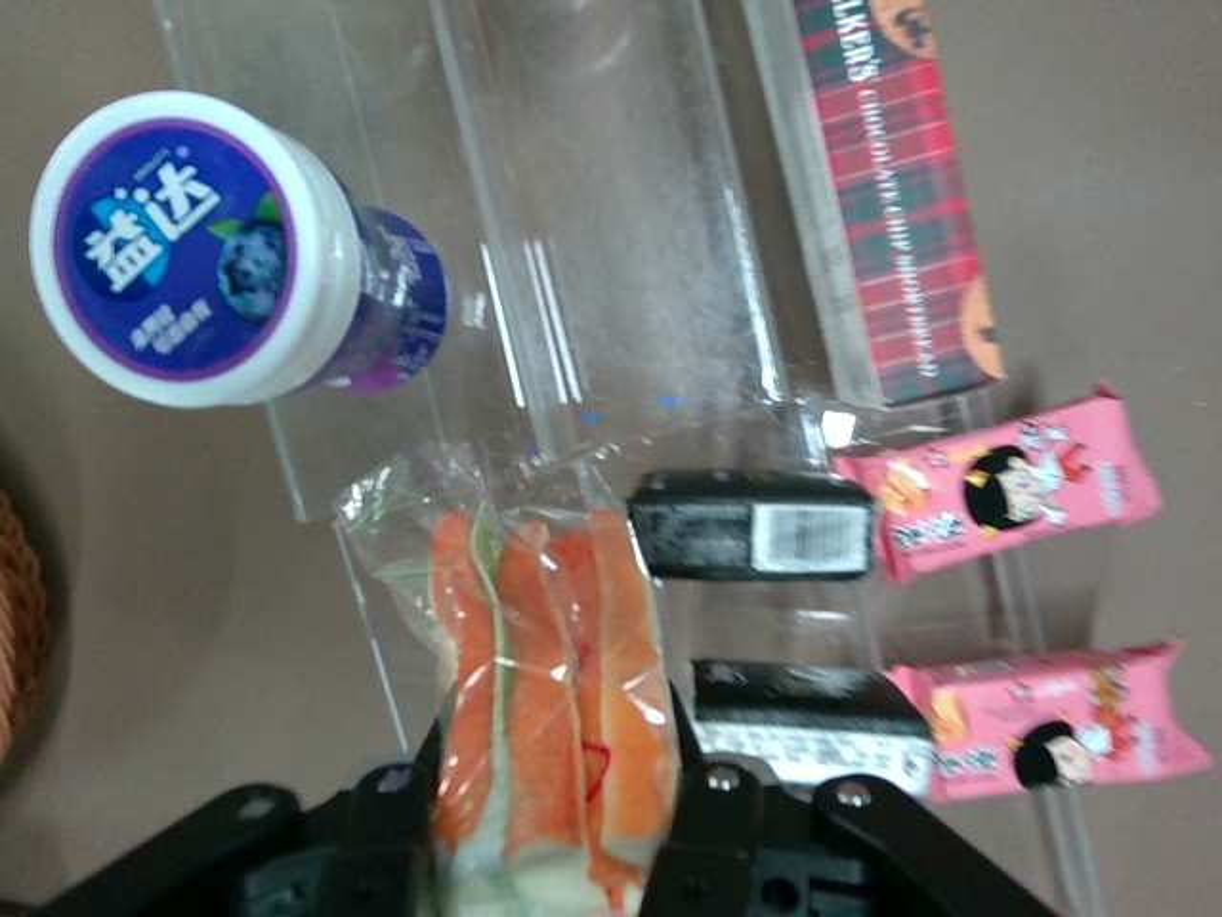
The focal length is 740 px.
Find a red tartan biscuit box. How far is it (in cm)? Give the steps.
Pixel: (850, 71)
Edge pixels: (796, 210), (959, 171)
Size in pixels = √((959 − 796)² + (210 − 171)²) = 168 px
True size ≈ 5.2 cm
Depth = focal length × true size / size in pixels = 740 × 5.2 / 168 = 22.9 cm
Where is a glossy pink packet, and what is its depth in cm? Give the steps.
Pixel: (974, 495)
Edge pixels: (984, 431), (1014, 545)
Size in pixels = √((1014 − 984)² + (545 − 431)²) = 118 px
True size ≈ 4.6 cm
Depth = focal length × true size / size in pixels = 740 × 4.6 / 118 = 28.8 cm
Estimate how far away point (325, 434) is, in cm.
21.7
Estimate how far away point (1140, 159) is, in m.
0.33
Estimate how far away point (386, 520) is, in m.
0.17
